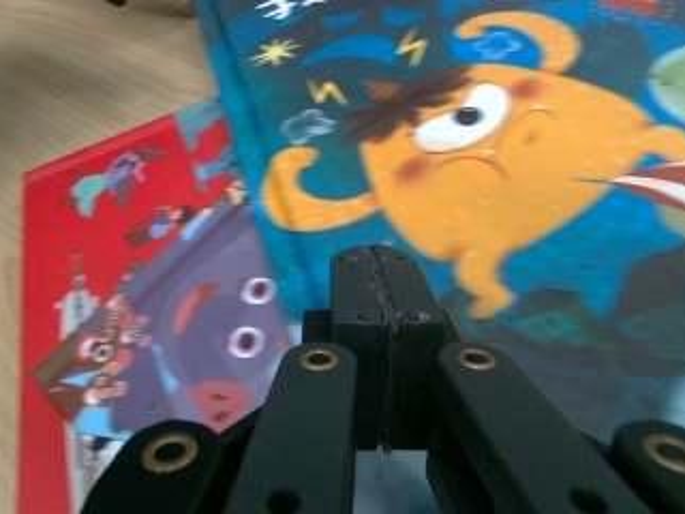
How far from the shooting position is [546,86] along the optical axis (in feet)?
0.482

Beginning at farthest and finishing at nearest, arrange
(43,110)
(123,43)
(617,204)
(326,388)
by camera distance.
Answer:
(123,43) → (43,110) → (617,204) → (326,388)

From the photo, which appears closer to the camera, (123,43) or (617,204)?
(617,204)

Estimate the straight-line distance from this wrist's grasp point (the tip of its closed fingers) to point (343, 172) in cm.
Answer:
4.3

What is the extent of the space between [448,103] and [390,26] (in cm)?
5.1

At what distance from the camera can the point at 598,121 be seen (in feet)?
0.446

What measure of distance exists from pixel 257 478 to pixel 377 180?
103 millimetres

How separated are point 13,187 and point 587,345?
0.237m

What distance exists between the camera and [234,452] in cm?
6.1

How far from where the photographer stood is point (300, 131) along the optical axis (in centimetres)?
15.4

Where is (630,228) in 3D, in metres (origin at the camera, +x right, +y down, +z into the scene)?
(0.071, -0.007, 0.116)

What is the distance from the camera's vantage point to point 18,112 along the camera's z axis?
243 mm

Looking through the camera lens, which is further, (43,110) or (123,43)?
(123,43)

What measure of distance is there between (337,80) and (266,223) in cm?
6.3

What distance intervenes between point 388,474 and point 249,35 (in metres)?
0.174

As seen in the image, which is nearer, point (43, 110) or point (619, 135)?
point (619, 135)

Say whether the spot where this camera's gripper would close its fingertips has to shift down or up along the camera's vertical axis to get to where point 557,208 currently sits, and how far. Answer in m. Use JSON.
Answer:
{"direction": "up", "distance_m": 0.019}

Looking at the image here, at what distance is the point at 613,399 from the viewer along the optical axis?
0.096m

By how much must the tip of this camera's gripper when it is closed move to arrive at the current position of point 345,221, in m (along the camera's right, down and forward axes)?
(-0.005, -0.016, 0.018)

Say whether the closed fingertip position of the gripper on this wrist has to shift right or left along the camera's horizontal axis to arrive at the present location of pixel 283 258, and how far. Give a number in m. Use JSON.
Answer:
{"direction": "left", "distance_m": 0.023}

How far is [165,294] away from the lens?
0.137 m

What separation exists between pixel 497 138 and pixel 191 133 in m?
0.122

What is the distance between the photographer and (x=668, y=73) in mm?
142

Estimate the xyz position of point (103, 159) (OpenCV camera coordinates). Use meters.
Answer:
(-0.100, -0.041, 0.192)

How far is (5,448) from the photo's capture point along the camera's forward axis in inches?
5.56

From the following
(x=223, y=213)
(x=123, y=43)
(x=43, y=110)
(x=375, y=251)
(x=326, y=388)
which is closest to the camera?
(x=326, y=388)

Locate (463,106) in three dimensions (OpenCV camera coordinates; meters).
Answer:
(0.038, -0.048, 0.148)
